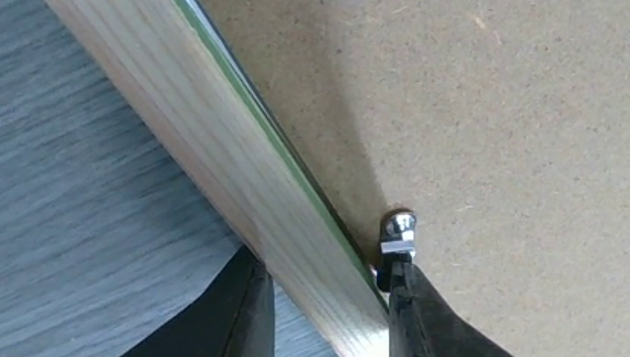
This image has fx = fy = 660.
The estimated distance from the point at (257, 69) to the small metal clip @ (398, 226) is 48 millimeters.
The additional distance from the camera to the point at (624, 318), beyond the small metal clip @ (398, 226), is 41 millimeters.
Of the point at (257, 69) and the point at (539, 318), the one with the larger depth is the point at (539, 318).
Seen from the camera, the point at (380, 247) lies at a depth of 144 millimeters.
